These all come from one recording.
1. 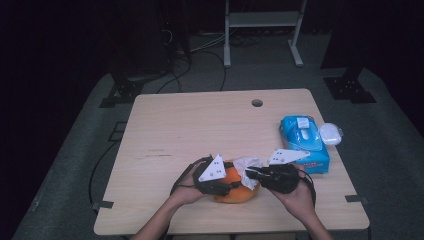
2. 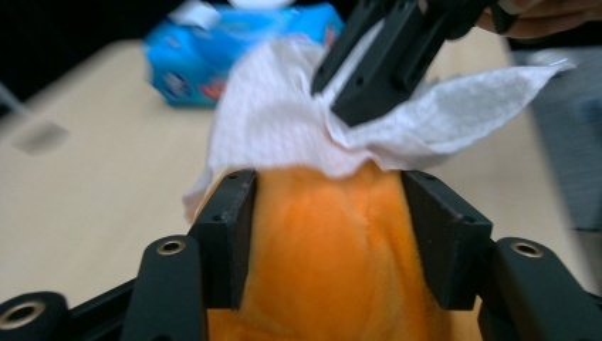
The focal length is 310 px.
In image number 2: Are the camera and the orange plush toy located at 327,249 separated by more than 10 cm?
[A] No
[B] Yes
[A] No
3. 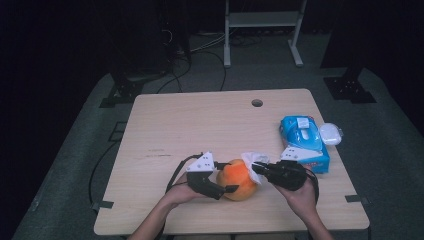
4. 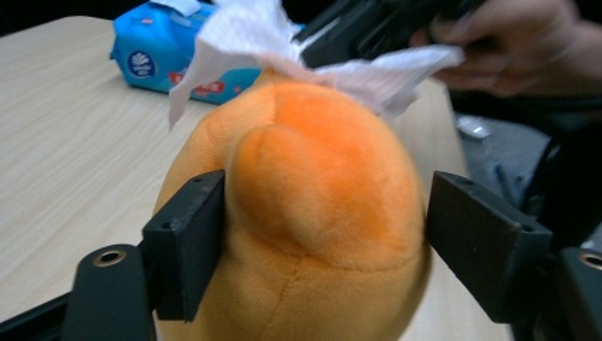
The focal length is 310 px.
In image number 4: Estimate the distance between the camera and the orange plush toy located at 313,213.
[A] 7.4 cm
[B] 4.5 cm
[A] 7.4 cm
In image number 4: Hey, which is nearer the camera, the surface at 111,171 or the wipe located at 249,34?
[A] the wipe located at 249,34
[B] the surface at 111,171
[A] the wipe located at 249,34
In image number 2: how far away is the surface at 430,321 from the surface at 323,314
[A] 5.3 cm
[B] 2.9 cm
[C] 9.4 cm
[B] 2.9 cm
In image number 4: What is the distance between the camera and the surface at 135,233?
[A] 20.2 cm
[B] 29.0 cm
[A] 20.2 cm
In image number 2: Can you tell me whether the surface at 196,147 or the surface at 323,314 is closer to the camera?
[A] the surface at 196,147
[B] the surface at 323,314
[B] the surface at 323,314
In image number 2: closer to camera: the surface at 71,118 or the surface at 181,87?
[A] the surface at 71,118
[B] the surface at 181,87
[B] the surface at 181,87
